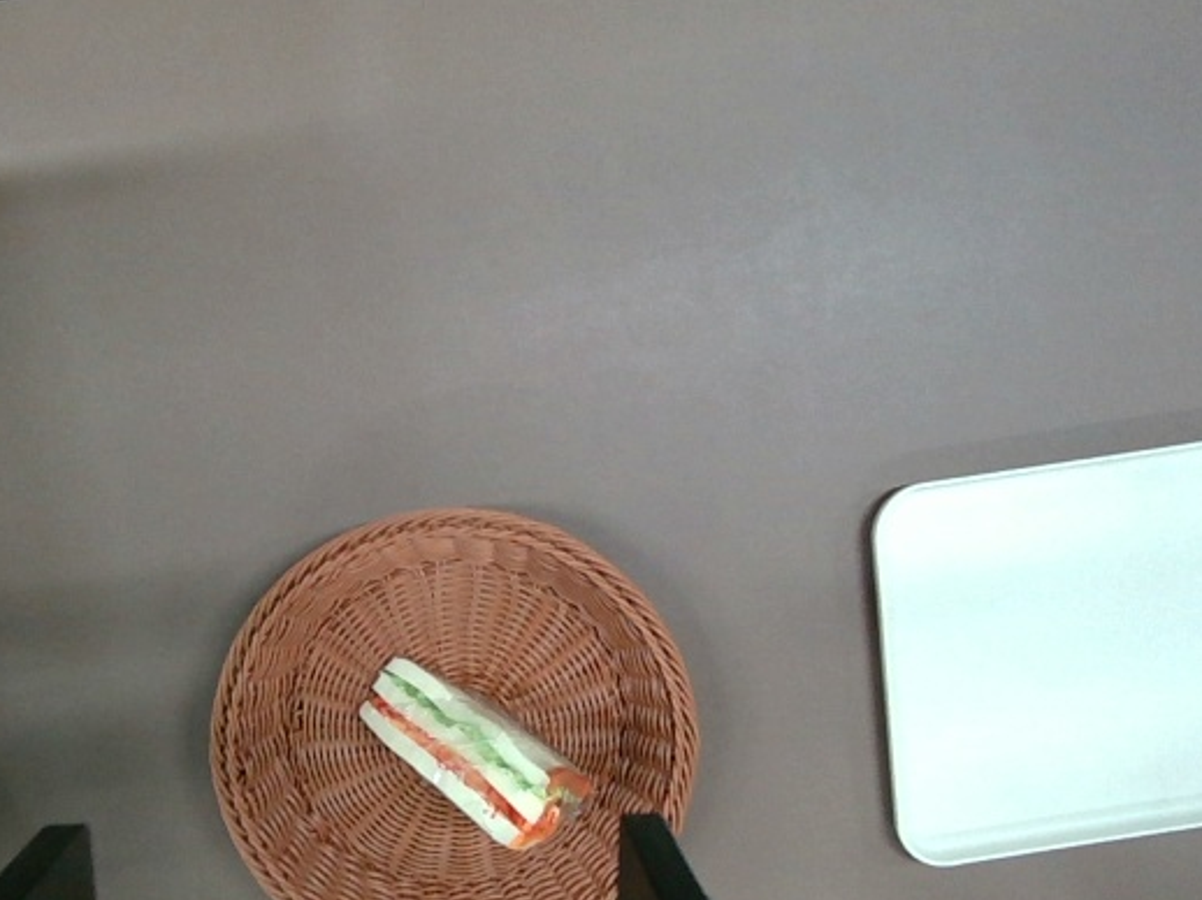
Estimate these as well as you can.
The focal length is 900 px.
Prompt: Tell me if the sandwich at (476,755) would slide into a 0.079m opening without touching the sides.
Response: yes

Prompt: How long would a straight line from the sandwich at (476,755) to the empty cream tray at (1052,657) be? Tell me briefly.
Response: approx 0.403m

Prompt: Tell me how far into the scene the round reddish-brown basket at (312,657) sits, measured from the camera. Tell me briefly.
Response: 0.577m from the camera.

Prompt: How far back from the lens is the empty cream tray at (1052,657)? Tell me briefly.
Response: Estimated at 0.602m.

